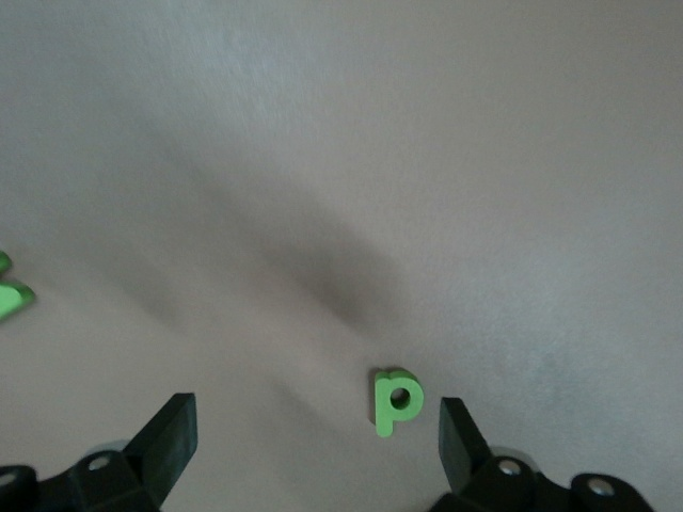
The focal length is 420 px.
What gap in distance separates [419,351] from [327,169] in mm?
106

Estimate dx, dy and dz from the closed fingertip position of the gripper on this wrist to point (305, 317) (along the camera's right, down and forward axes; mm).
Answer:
(-10, -33, 52)

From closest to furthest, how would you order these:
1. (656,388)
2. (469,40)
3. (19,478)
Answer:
(19,478) → (469,40) → (656,388)

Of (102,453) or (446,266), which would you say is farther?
(446,266)

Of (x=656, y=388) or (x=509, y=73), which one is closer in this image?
(x=509, y=73)

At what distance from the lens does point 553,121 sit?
20.0 cm

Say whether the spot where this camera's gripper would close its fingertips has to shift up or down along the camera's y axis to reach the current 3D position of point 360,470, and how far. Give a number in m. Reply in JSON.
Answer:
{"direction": "down", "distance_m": 0.056}

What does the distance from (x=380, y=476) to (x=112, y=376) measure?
0.516ft

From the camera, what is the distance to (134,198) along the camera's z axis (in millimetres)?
205

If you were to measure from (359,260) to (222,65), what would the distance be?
0.11 meters

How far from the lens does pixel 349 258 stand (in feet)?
0.69

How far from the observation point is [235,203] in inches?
8.10

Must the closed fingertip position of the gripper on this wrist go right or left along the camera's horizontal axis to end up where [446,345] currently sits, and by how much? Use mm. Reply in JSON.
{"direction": "right", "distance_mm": 64}

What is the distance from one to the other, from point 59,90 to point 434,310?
214mm

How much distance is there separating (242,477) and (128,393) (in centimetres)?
7.9

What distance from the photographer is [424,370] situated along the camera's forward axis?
0.22 m

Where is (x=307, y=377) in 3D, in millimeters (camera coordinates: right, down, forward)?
(-20, 62, 222)

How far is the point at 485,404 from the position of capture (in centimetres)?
22.5

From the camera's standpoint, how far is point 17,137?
0.20 m

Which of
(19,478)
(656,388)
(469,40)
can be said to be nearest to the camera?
(19,478)

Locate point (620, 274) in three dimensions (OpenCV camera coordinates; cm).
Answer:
(14.3, 0.7, 21.3)

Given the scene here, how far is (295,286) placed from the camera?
0.21 meters

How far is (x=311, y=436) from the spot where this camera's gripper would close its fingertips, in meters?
0.07

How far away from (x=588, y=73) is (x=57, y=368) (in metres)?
0.31

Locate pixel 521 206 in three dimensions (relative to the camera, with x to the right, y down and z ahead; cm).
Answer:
(8.9, -2.7, 20.7)

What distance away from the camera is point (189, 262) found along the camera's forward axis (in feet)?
0.69

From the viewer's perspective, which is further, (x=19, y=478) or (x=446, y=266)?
(x=446, y=266)
